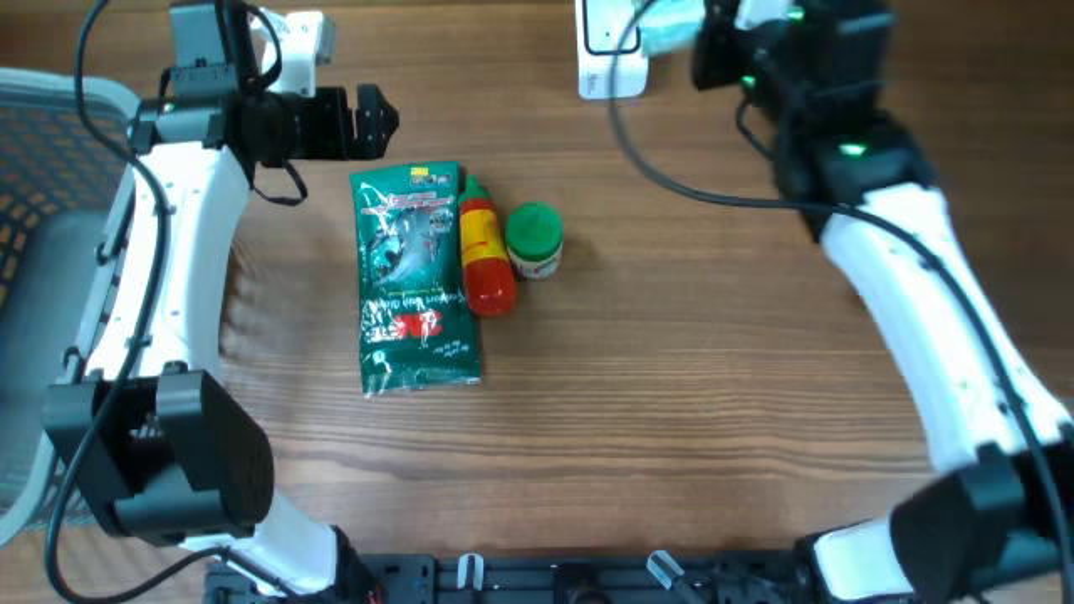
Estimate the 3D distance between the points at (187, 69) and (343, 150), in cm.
15.2
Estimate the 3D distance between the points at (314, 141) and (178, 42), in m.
0.15
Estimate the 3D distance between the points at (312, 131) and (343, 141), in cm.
2.7
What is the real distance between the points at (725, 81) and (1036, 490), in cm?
37.4
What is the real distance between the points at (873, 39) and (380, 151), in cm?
43.0
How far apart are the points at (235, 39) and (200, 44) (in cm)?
3.0
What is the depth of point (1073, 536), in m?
0.44
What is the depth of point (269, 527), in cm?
55.7
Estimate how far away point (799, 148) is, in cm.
52.1
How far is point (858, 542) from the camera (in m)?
0.60
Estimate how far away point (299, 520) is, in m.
0.63
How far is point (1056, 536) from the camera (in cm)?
43.8
